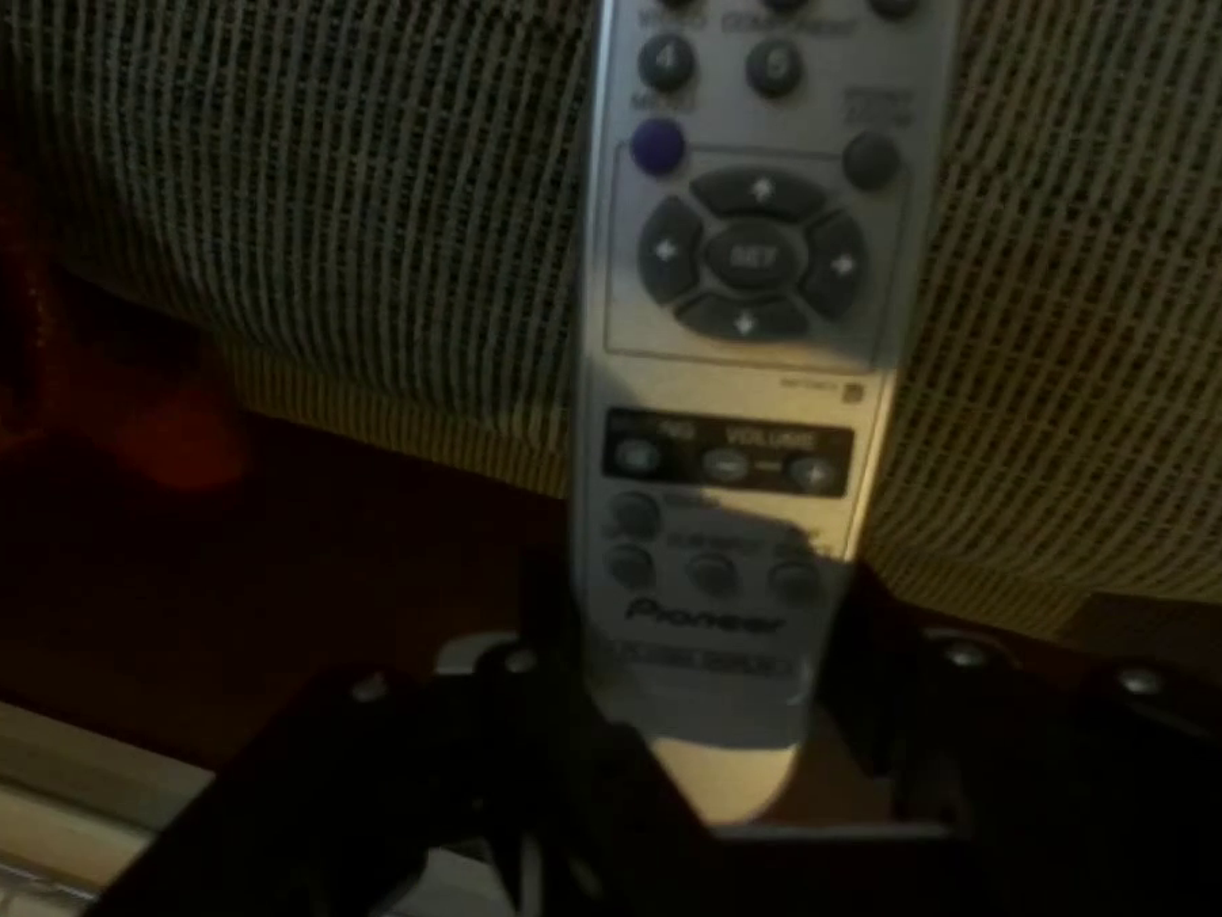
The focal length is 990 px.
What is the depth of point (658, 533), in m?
0.143
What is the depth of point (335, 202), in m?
0.248
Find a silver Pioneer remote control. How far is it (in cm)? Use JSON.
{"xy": [766, 110], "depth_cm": 11.8}
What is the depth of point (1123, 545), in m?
0.256
